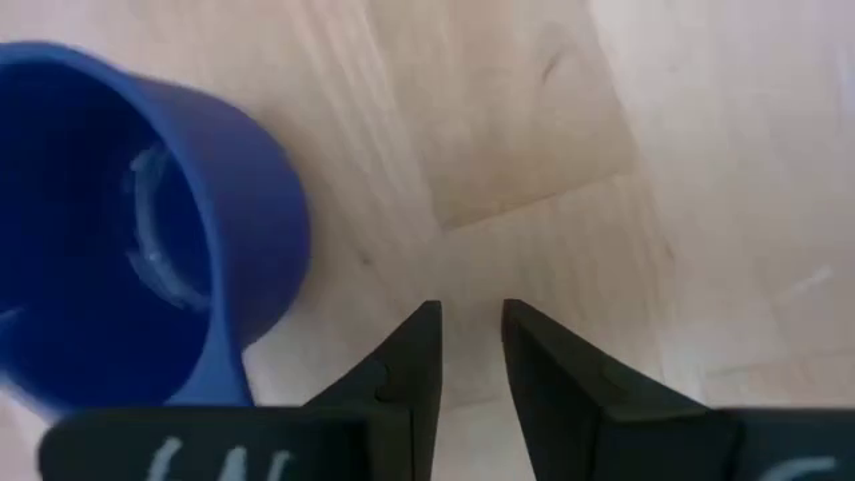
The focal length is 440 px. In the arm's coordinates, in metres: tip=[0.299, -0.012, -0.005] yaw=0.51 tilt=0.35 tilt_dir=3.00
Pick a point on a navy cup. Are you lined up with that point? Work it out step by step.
Navy cup: pixel (134, 229)
Spot straight below the gripper: (470, 316)
Gap right in the picture ≈ -0.091 m
Gap up in the picture ≈ 0.021 m
Picture right, in the arm's axes = (cos(yaw), sin(yaw)) = (cos(0.51), sin(0.51)) = (0.873, 0.488)
Picture up, in the arm's axes = (-sin(yaw), cos(yaw)) = (-0.488, 0.873)
Move = gap right × picture right + gap up × picture up = -0.091 × (0.873, 0.488) + 0.021 × (-0.488, 0.873) = (-0.090, -0.026) m
Goal = tip + move = (0.299, -0.012) + (-0.090, -0.026) = (0.209, -0.038) m
Distance to move = √((-0.090)² + (-0.026)²) = 0.094 m
Lined up (within 0.02 m)? 0.094 ≥ 0.02, so no
